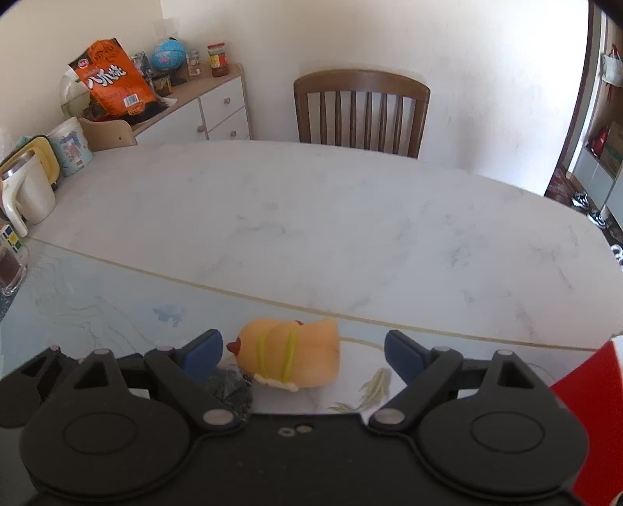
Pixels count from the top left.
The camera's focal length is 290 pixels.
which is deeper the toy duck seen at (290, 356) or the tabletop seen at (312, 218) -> I'd go with the tabletop.
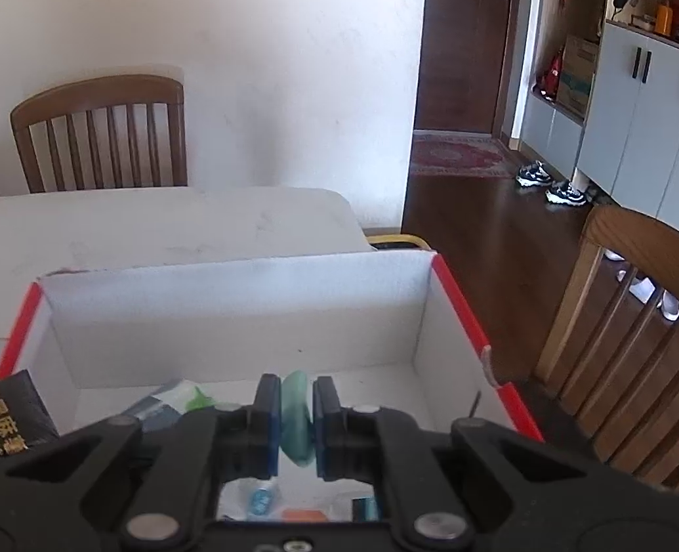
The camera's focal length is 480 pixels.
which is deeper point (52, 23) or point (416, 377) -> I'd go with point (52, 23).
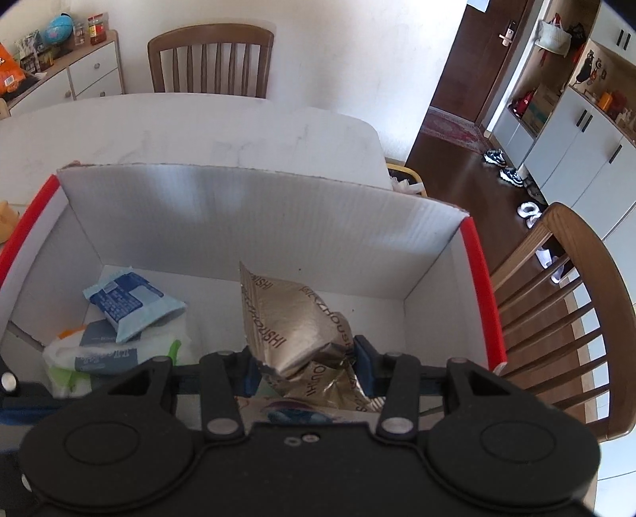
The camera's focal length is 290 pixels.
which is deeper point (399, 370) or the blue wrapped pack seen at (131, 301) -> I'd go with the blue wrapped pack seen at (131, 301).
